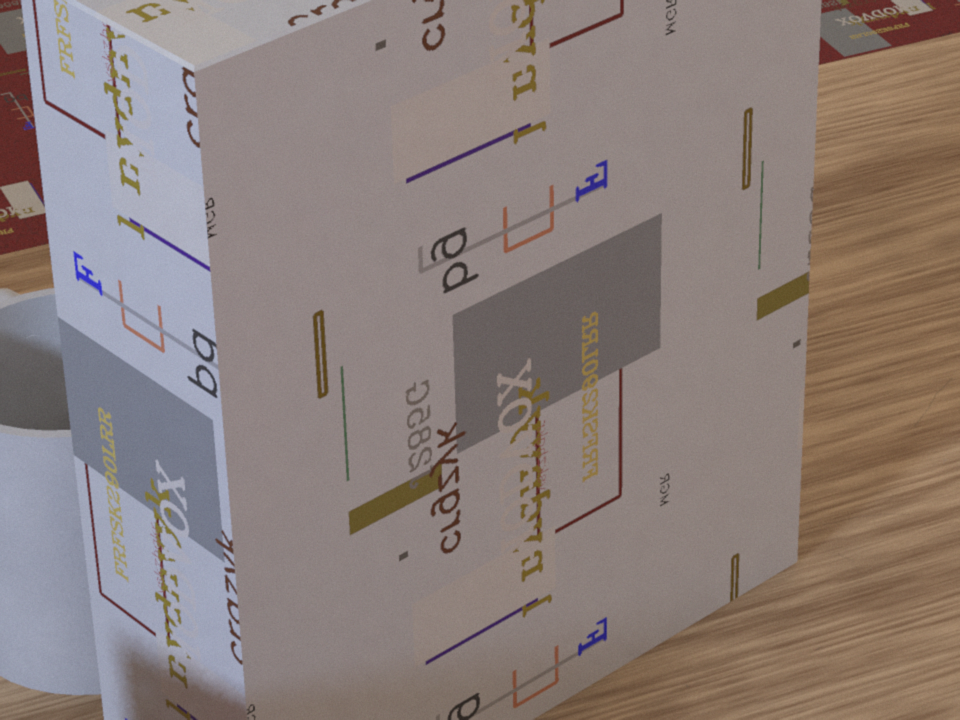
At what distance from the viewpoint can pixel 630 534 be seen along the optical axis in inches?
28.96

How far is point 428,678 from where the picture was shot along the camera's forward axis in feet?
2.311

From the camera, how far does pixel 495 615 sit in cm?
71.2

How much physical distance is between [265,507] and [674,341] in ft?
0.402

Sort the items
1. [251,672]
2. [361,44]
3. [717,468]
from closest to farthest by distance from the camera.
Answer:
[361,44] → [251,672] → [717,468]

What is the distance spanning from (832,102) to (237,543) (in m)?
0.417

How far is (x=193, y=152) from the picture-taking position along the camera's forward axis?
59.1cm

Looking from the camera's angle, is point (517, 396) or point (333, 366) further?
point (517, 396)

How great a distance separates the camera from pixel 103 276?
2.096ft

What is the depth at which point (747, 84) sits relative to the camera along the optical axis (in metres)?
0.696

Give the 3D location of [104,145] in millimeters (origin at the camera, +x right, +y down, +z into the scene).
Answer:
(-76, -44, 617)

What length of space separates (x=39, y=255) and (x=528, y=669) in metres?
0.271

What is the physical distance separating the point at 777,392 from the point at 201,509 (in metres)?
0.173

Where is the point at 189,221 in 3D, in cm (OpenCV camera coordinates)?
(-5.8, -2.8, 60.3)

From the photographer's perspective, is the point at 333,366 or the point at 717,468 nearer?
the point at 333,366

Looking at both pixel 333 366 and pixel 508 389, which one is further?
pixel 508 389

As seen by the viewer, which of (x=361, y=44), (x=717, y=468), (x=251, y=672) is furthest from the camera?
(x=717, y=468)

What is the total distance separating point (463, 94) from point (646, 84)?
5.6 cm

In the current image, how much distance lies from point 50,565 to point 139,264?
0.130 meters

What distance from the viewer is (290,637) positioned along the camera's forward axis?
2.183 ft

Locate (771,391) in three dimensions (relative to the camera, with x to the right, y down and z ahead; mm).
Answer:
(72, 8, 752)

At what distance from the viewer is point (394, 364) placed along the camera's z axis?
653 mm

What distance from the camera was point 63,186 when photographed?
2.091 ft
